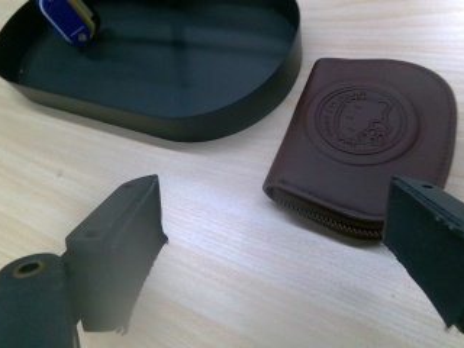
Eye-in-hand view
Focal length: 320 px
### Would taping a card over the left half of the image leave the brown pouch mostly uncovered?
yes

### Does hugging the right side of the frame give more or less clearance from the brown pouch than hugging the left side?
less

